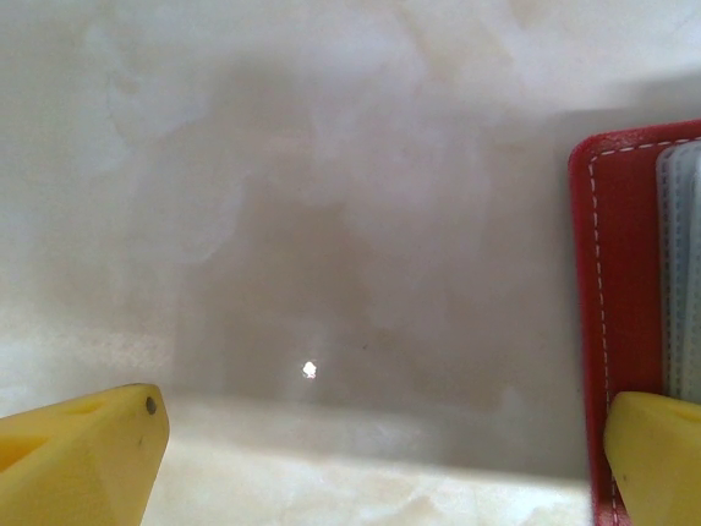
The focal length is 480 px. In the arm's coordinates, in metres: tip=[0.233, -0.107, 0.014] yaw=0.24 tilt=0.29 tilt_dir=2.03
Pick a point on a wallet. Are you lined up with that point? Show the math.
Wallet: pixel (626, 259)
Where the gripper would land: (389, 397)
Offset right in the picture ~ 0.043 m
Offset up in the picture ~ 0.031 m
Picture right, in the arm's axes = (cos(yaw), sin(yaw)) = (cos(0.24), sin(0.24)) = (0.971, 0.238)
Picture up, in the arm's axes = (-sin(yaw), cos(yaw)) = (-0.238, 0.971)
Move = offset right * picture right + offset up * picture up = 0.043 * (0.971, 0.238) + 0.031 * (-0.238, 0.971) = (0.034, 0.040) m
Goal = tip + move = (0.233, -0.107) + (0.034, 0.040) = (0.267, -0.067) m
Distance to move = sqrt(0.034**2 + 0.040**2) = 0.052 m
Lined up (within 0.02 m)? 0.052 >= 0.02, so no
